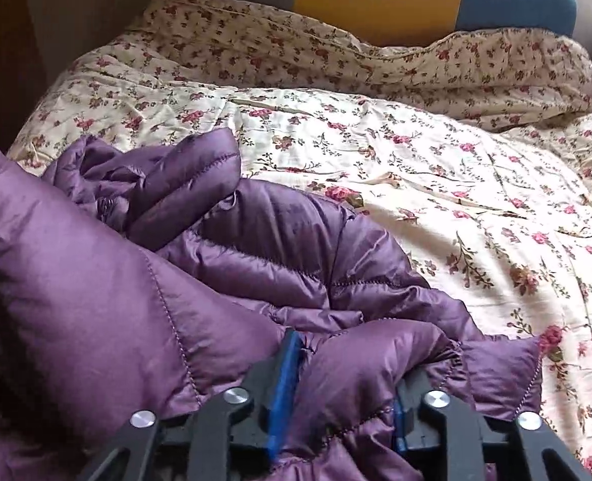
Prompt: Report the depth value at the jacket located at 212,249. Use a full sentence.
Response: Looking through the camera, the jacket located at 212,249 is about 16.9 centimeters away.

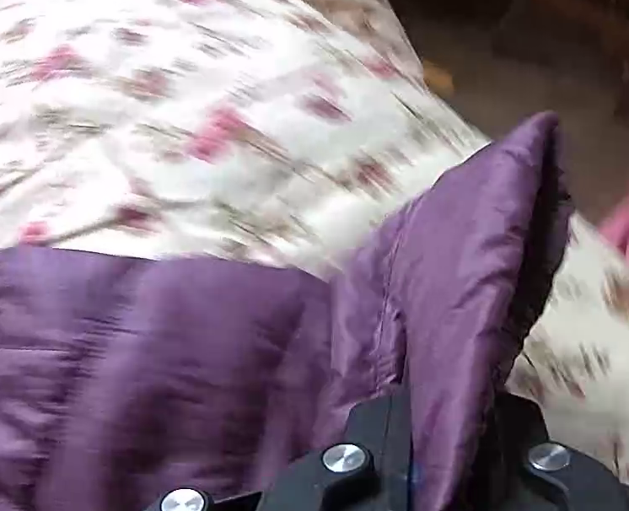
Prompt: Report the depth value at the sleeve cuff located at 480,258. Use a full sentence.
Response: Looking through the camera, the sleeve cuff located at 480,258 is about 8.8 centimeters away.

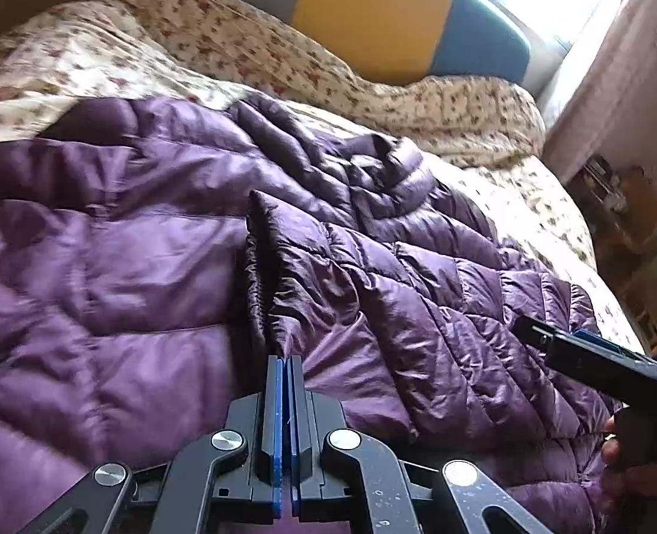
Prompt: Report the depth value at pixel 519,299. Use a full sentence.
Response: Looking through the camera, pixel 519,299 is about 26.3 centimeters away.

